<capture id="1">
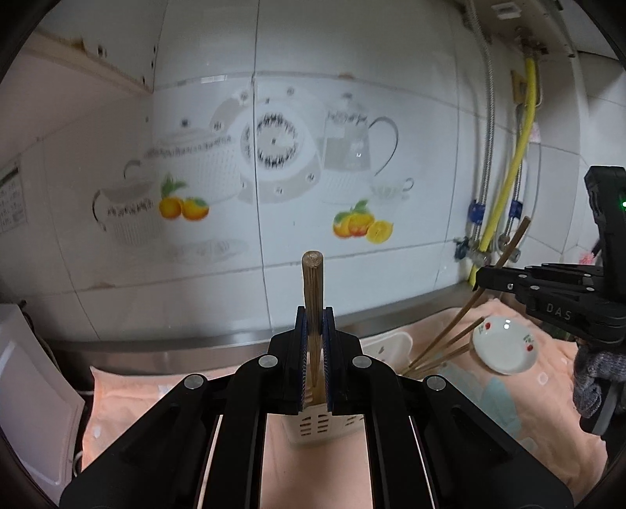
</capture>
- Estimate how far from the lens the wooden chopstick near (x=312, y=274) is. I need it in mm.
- 97 mm
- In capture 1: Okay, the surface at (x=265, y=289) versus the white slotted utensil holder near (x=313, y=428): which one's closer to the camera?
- The white slotted utensil holder near (x=313, y=428)
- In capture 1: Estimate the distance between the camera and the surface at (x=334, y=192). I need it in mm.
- 308 mm
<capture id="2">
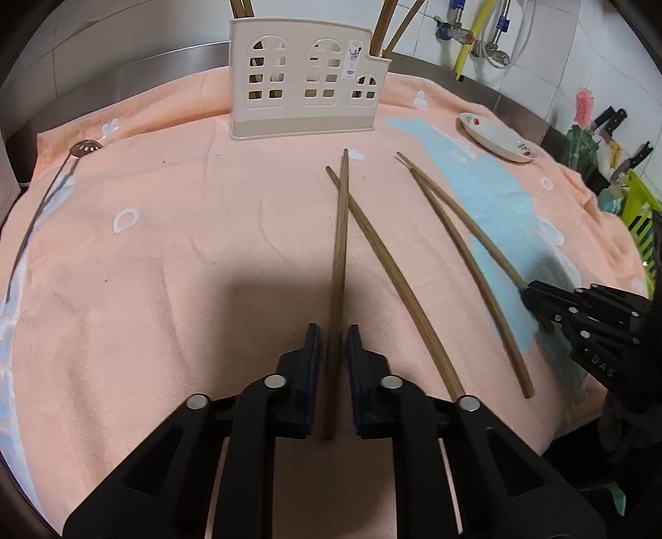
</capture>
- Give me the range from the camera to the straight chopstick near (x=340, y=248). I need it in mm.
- 165 mm
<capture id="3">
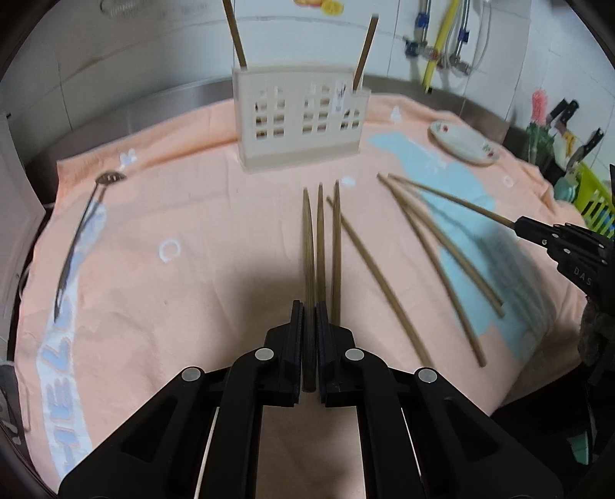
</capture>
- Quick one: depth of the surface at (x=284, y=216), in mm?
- 253 mm
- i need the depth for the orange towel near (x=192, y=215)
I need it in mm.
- 242 mm
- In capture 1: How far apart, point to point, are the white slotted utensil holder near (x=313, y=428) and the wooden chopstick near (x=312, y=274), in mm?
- 263 mm
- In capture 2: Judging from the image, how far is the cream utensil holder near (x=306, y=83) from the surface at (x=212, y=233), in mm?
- 195 mm
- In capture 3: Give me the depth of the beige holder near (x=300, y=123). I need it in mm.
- 278 mm
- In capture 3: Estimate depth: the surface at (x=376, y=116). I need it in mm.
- 448 mm
